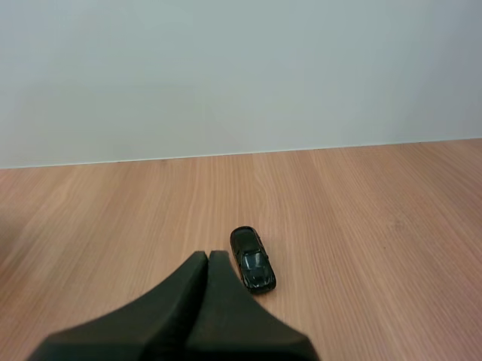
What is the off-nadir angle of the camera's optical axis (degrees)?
55
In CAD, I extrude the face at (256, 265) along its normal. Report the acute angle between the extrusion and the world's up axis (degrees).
8
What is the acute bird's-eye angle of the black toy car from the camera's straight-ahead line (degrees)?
13
